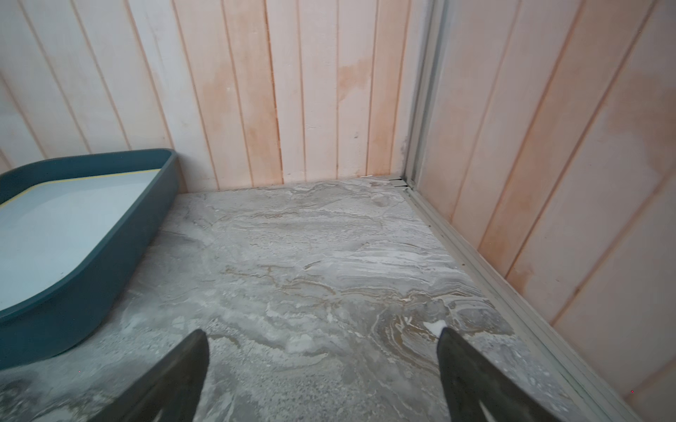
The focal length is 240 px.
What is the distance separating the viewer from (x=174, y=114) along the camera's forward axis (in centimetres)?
44.5

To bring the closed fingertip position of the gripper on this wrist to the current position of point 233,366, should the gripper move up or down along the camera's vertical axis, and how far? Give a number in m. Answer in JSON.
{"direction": "down", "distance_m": 0.079}

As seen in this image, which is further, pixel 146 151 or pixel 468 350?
pixel 146 151

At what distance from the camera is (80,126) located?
42.6 centimetres

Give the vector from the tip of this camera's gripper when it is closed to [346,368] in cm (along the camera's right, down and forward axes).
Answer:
(1.8, 7.8, 10.8)

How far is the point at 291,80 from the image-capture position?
0.43 metres

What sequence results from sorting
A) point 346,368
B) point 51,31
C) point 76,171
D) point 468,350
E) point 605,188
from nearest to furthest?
point 468,350, point 346,368, point 605,188, point 51,31, point 76,171

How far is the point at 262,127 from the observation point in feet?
1.53

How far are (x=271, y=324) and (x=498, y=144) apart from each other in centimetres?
37.5

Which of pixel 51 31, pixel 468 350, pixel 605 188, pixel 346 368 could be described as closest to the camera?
pixel 468 350

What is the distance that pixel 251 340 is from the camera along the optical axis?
0.23 m

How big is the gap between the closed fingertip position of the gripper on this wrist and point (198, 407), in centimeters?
16.2

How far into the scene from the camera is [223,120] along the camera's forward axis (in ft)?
1.50

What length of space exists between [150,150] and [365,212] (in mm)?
412

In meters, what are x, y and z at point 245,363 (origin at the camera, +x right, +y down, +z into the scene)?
(-0.070, 0.128, 0.208)

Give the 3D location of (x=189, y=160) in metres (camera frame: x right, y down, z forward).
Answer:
(-0.274, -0.091, 0.483)

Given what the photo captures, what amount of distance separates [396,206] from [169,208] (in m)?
0.40

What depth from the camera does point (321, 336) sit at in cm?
22.7

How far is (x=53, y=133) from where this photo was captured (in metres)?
0.42

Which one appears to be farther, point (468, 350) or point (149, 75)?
point (149, 75)

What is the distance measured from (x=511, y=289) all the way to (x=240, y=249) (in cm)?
36.7

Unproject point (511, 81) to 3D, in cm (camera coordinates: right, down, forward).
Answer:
(24.7, -15.6, 31.0)

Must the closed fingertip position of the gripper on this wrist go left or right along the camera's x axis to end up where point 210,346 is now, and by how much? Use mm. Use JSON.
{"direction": "left", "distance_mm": 108}

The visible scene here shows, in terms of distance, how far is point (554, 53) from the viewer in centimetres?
25.8

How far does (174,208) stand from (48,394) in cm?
27.1

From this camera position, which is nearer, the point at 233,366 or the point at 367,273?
the point at 233,366

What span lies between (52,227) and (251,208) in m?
0.28
